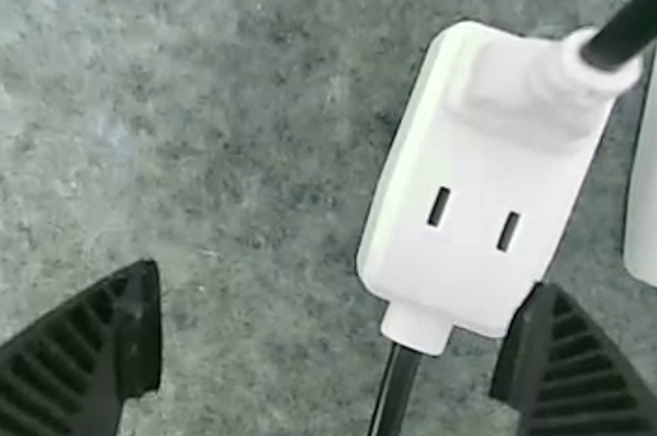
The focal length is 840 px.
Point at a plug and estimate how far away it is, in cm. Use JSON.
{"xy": [534, 82], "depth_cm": 11.8}
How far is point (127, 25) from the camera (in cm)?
16.0
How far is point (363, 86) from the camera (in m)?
0.16
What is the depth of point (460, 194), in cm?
14.1
